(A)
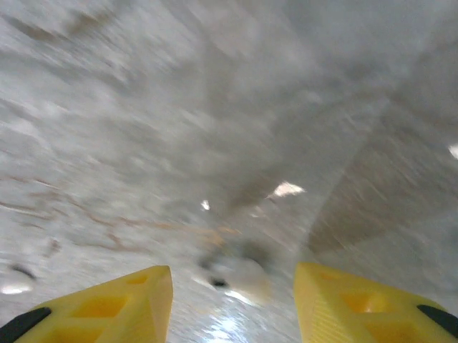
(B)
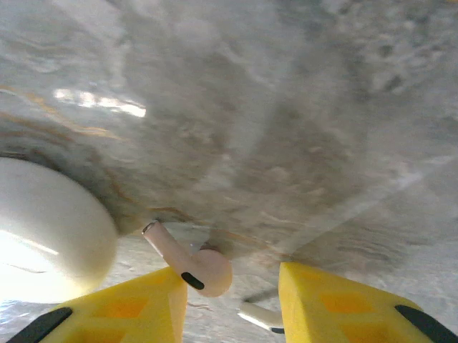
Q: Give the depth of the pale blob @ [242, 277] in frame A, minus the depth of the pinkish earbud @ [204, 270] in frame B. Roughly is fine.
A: 2 centimeters.
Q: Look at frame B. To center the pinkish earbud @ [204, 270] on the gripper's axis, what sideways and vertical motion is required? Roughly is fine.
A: Left 1 centimeter and up 1 centimeter.
